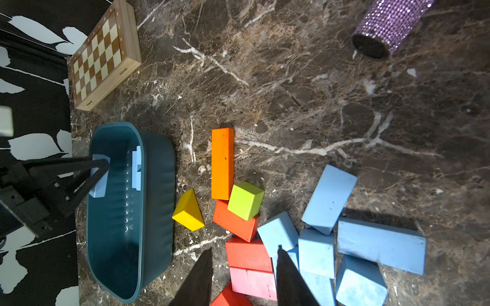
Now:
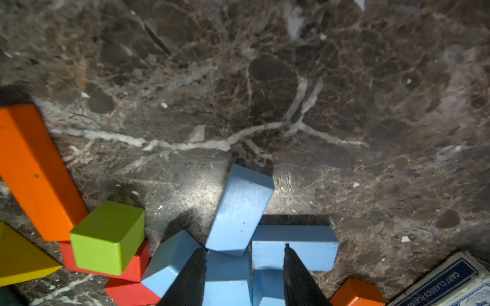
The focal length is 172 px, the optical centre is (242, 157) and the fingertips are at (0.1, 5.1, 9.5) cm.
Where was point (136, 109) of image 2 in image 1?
[277, 131]
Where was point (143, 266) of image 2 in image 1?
[254, 230]
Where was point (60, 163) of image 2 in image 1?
[233, 157]
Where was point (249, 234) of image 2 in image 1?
[336, 214]
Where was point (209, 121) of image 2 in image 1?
[315, 137]
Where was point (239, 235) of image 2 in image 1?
[328, 213]
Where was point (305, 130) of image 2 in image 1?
[382, 144]
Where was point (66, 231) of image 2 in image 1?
[224, 193]
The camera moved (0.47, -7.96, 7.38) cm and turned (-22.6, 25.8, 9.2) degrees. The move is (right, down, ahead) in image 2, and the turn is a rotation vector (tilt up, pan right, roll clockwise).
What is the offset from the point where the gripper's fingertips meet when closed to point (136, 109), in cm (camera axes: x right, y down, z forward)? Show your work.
In image 1: (277, 131)
Lens distortion: small
With the camera's turn undone = (277, 131) rotated by (22.6, -25.8, -9.2) degrees = (185, 51)
Shift in y = 51 - 109 = -58 px
Pixels from centre = 51 - 157 = -106 px
Depth = (focal length * move down - pixels from centre * move ahead) / shift = (172 * (-7.96) - (-106) * 7.38) / (-58) = (-1369.12 - (-782.28)) / (-58) = -586.84 / (-58) = 10.1 cm
Right of the camera ~ -6.3 cm
Down from the camera ~ -2.6 cm
Offset = (right, down, depth) - fingertips = (-6.3, -2.6, 10.1) - (0.1, 5.1, 9.5) = (-6.4, -7.7, 0.6) cm
Is that point where the fingertips would close? no
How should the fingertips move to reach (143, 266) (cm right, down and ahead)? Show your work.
In image 1: (254, 230)
Lens distortion: small
With the camera's turn undone = (254, 230) rotated by (22.6, -25.8, -9.2) degrees = (181, 163)
Shift in y = 163 - 266 = -103 px
Pixels from centre = 163 - 157 = 6 px
Depth = (focal length * move down - pixels from centre * move ahead) / shift = (172 * (-7.96) - 6 * 7.38) / (-103) = (-1369.12 - 44.28) / (-103) = -1413.4 / (-103) = 13.7 cm
Right of the camera ~ -8.0 cm
Down from the camera ~ 8.1 cm
Offset = (right, down, depth) - fingertips = (-8.0, 8.1, 13.7) - (0.1, 5.1, 9.5) = (-8.1, 3.0, 4.2) cm
Is that point where the fingertips would close? no
